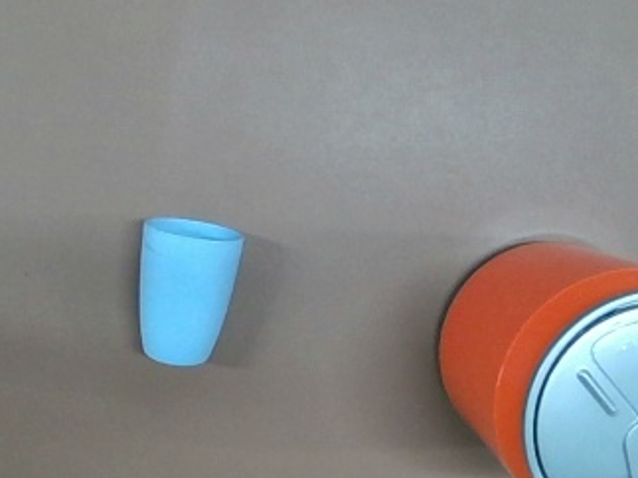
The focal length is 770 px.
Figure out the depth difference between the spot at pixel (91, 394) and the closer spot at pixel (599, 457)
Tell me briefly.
My estimate is 182 millimeters.
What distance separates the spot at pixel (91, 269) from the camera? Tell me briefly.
640 millimeters from the camera.
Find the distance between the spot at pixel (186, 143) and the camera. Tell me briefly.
Depth: 632 millimeters.
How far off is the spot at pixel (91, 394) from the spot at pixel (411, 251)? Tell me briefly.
It's about 301 millimeters.
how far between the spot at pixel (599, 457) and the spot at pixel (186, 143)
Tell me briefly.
Around 391 millimeters.
